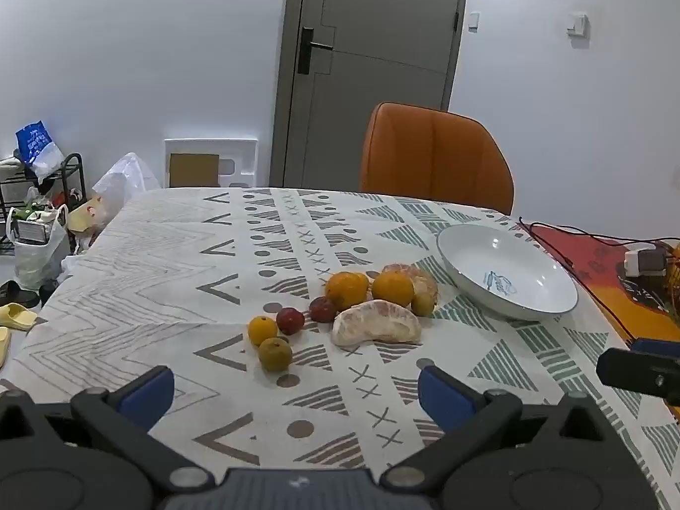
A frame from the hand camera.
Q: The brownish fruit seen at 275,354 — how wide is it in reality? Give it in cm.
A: I'd estimate 2.7 centimeters.
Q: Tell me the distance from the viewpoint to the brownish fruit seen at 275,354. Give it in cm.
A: The brownish fruit seen at 275,354 sits about 28.5 centimeters away.
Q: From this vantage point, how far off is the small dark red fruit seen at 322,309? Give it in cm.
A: Estimated at 34.3 centimeters.
